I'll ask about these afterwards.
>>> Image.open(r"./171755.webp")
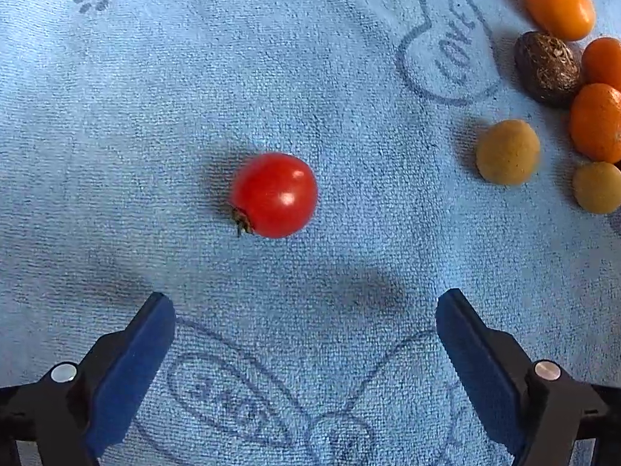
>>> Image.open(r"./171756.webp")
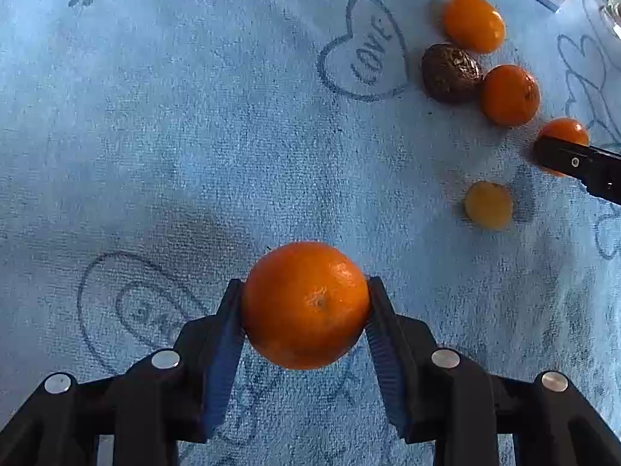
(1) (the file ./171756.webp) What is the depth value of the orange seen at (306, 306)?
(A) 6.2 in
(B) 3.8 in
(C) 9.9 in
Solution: B
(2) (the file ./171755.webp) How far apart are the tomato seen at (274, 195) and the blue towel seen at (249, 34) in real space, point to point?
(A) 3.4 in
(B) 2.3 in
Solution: A
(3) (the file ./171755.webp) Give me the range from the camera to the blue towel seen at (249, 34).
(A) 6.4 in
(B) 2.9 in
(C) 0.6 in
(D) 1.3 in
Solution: A
